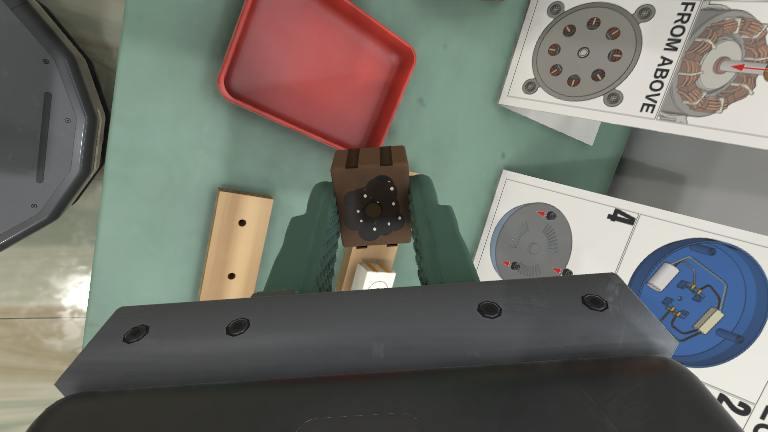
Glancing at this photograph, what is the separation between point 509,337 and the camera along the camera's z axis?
0.211 ft

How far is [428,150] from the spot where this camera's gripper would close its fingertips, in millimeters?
208

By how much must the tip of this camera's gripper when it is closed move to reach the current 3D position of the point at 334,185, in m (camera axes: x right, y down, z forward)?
(-0.016, -0.004, -0.017)

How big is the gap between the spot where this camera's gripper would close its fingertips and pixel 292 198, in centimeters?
15.8

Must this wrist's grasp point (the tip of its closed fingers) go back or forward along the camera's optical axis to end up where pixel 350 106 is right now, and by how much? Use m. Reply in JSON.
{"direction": "forward", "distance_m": 0.138}

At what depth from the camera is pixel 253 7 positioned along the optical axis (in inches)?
9.72

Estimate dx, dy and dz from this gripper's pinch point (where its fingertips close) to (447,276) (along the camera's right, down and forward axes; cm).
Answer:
(2.2, 2.5, -6.6)

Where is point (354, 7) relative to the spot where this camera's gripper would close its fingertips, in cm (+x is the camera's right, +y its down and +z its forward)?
(-1.7, -14.2, 9.3)

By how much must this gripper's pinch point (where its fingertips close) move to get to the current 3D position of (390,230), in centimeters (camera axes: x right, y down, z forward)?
(0.8, 1.5, -0.6)

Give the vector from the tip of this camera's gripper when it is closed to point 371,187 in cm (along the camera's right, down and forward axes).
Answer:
(0.0, -0.3, -1.7)

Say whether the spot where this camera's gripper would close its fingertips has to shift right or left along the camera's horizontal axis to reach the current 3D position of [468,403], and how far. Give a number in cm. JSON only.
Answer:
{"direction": "right", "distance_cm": 1.8}

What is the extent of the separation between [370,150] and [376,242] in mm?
41

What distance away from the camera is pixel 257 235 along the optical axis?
284 mm

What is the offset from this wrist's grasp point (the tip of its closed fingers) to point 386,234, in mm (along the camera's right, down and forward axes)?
(6, 17, -5)

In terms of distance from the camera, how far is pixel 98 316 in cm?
25.9

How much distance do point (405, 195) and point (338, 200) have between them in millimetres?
28

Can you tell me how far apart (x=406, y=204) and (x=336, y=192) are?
0.030 m

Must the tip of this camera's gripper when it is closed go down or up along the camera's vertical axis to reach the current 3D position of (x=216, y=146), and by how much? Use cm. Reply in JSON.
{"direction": "up", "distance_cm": 4.3}

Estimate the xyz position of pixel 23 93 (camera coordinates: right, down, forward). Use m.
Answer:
(-0.621, -0.211, 0.610)

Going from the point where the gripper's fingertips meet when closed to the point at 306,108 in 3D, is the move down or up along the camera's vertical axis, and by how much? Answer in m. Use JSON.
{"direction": "up", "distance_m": 0.078}
